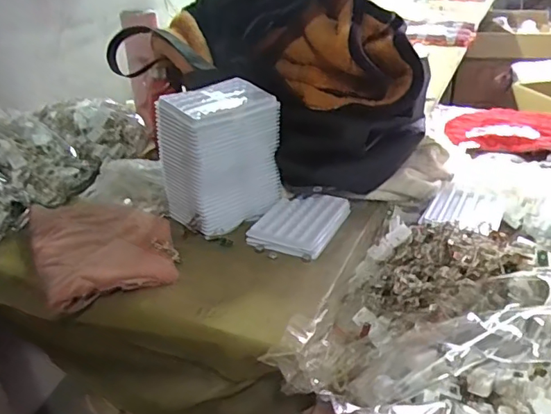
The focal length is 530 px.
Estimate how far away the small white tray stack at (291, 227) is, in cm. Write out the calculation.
Edge pixels: (246, 242), (349, 203)
Real size ≈ 14.0 cm
Size in pixels = √((349 − 246)² + (242 − 203)²) = 110 px
Distance = focal length × real size / size in pixels = 530 × 14.0 / 110 = 67.5 cm
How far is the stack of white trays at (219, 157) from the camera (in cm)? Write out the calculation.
Edge pixels: (221, 81), (221, 236)
Real size ≈ 19.6 cm
Size in pixels = 236 − 81 = 155 px
Distance = focal length × real size / size in pixels = 530 × 19.6 / 155 = 67.0 cm
